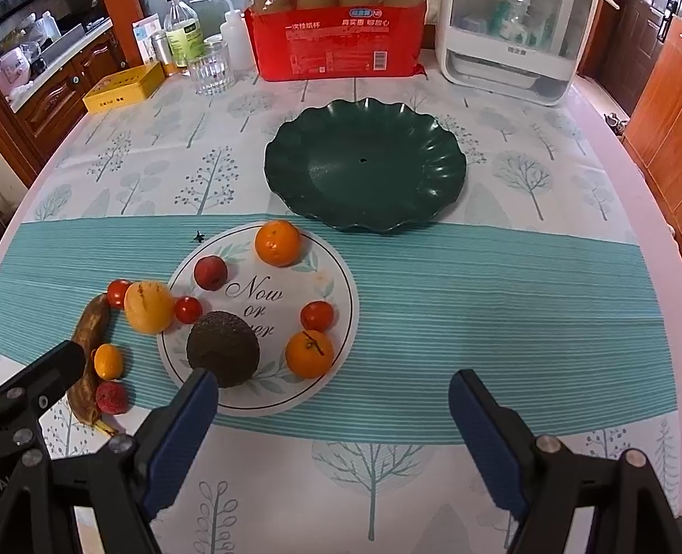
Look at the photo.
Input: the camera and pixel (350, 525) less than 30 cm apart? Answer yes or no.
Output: yes
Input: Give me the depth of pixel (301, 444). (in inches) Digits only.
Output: 10.1
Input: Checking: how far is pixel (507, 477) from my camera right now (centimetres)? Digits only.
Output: 7.0
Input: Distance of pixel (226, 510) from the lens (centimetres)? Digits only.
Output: 22.6
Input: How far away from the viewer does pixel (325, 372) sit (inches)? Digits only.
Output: 10.7
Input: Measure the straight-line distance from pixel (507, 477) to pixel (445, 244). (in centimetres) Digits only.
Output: 30.1
